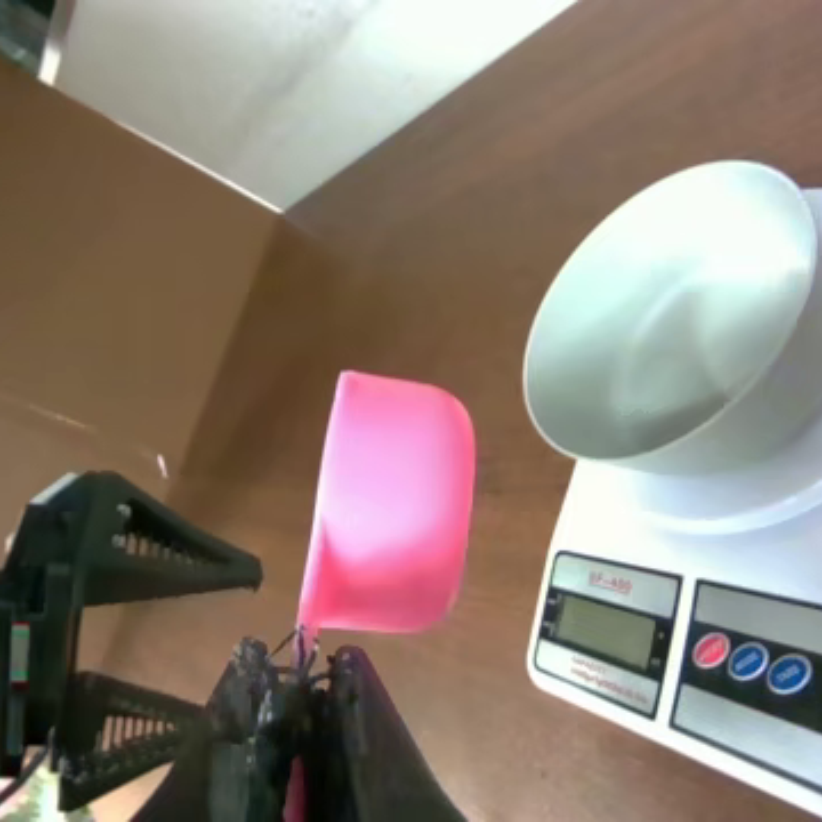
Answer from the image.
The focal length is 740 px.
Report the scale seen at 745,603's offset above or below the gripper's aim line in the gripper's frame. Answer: Move 10 cm down.
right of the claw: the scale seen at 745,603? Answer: yes
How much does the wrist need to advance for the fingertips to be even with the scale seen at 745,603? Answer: 14 cm from the fingertips.
